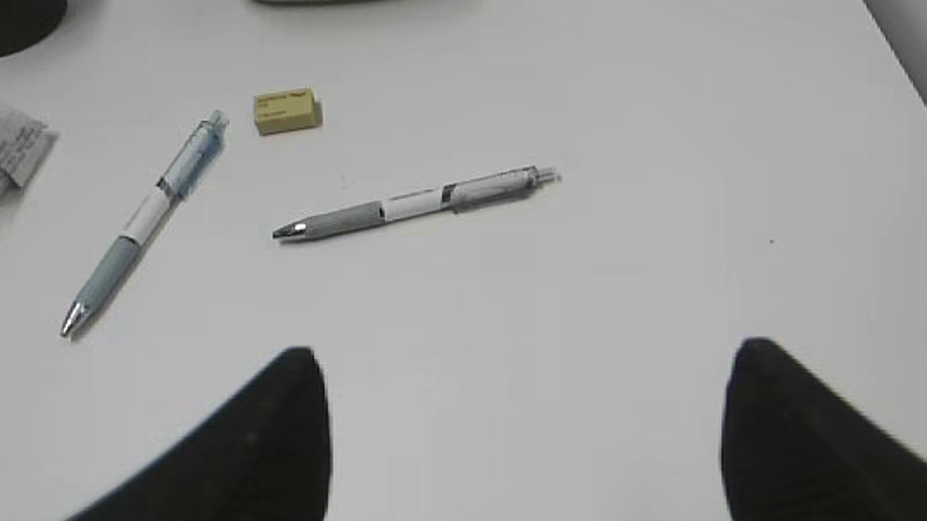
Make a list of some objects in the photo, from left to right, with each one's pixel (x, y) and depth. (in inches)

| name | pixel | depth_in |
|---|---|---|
| gray and white pen | [206, 140] | 17.9 |
| small yellow box | [290, 109] | 18.3 |
| gray and white pen | [518, 183] | 17.0 |

